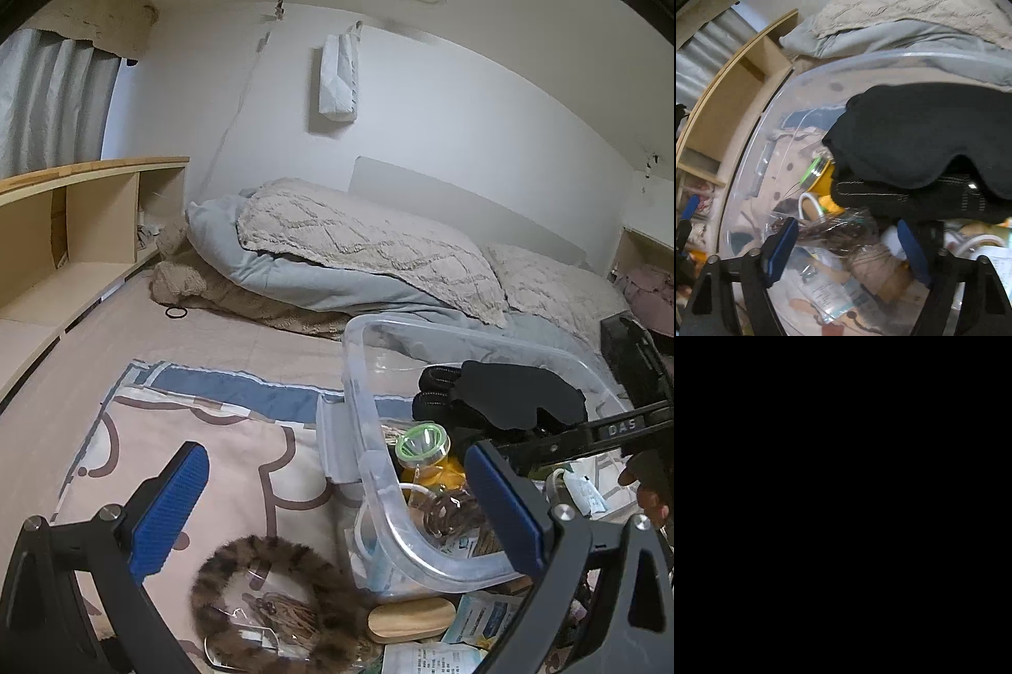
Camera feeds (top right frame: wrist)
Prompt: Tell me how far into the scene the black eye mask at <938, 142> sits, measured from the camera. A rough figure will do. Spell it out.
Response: One hundred five millimetres.

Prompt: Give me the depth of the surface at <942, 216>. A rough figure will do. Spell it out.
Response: One hundred twelve millimetres.

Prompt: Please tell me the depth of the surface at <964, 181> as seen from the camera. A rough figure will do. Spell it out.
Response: One hundred three millimetres.

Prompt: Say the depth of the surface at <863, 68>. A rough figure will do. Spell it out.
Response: One hundred forty-eight millimetres.

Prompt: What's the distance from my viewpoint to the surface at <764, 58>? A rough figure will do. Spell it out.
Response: Six hundred sixty millimetres.

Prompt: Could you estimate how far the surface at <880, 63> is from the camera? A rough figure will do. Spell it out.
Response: One hundred thirty-five millimetres.

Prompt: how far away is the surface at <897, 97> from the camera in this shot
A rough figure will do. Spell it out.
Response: One hundred twenty-nine millimetres.

